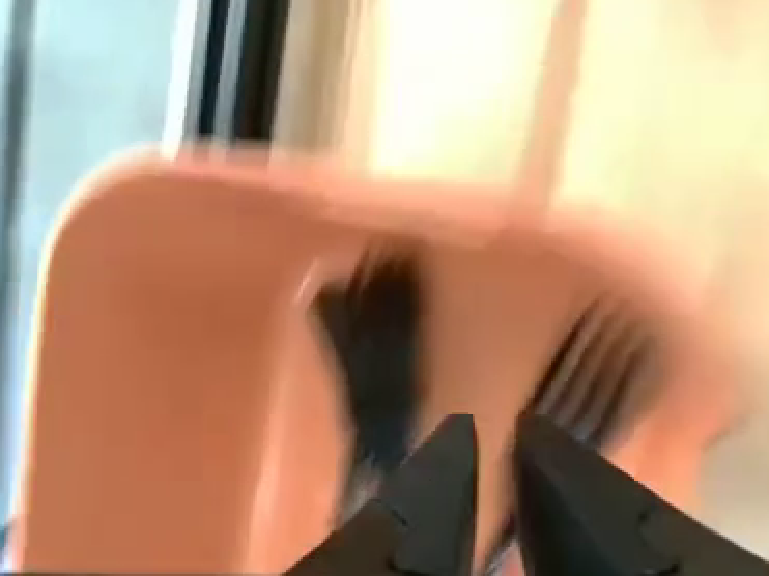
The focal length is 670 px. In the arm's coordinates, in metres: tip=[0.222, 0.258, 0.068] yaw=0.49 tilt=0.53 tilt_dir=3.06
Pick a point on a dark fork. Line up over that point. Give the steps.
Dark fork: pixel (593, 384)
Where the gripper would land: (607, 382)
Gap right in the picture: about -0.004 m
Gap up in the picture: about -0.001 m
Picture right, in the arm's axes = (cos(yaw), sin(yaw)) = (cos(0.49), sin(0.49)) = (0.882, 0.471)
Picture up, in the arm's axes = (-sin(yaw), cos(yaw)) = (-0.471, 0.882)
Move = gap right * picture right + gap up * picture up = -0.004 * (0.882, 0.471) + (-0.001) * (-0.471, 0.882) = (-0.003, -0.003) m
Target = tip + move = (0.222, 0.258) + (-0.003, -0.003) = (0.219, 0.255) m
Length of the move = sqrt((-0.003)^2 + (-0.003)^2) = 0.004 m
Lined up before moving (within 0.02 m)? 0.004 < 0.02, so yes
